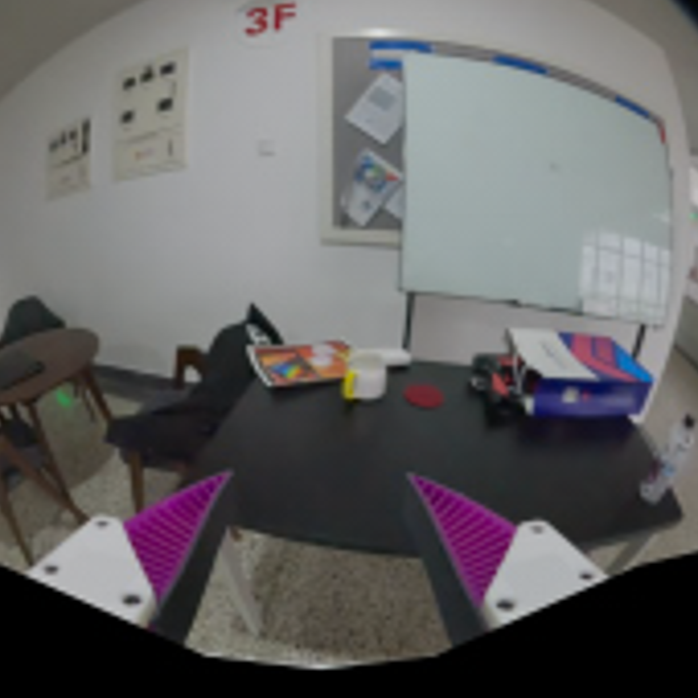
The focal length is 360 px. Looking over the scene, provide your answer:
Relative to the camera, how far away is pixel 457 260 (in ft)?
3.78

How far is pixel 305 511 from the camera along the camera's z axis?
506 mm

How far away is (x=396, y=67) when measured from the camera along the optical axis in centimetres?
120.8

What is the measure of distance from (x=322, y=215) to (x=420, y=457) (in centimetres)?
124.9

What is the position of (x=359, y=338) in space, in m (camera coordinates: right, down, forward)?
(0.052, -0.052, 1.792)

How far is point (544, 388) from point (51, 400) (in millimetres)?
2895

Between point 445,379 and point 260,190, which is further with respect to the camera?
point 260,190

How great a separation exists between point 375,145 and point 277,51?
70.6 centimetres

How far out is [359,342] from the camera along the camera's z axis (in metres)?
1.80

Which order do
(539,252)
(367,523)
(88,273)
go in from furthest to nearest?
(88,273) > (539,252) > (367,523)

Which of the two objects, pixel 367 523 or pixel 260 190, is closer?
pixel 367 523

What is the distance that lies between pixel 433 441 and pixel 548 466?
9.66 inches

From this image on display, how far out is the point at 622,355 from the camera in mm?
818

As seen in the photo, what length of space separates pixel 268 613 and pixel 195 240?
68.62 inches

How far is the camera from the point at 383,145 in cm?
138.3

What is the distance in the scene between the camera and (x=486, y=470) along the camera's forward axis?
0.60 m

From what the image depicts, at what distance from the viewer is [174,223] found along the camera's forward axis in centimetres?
166.6

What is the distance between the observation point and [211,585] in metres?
1.02

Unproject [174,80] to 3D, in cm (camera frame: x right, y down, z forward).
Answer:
(-88.1, -141.8, 130.4)

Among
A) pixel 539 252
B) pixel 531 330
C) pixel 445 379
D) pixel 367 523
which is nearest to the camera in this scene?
pixel 367 523

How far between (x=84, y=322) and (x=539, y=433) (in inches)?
106.32

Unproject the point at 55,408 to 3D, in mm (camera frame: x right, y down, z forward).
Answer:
(-2039, 433, 1856)

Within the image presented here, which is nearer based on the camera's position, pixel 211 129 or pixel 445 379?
pixel 445 379
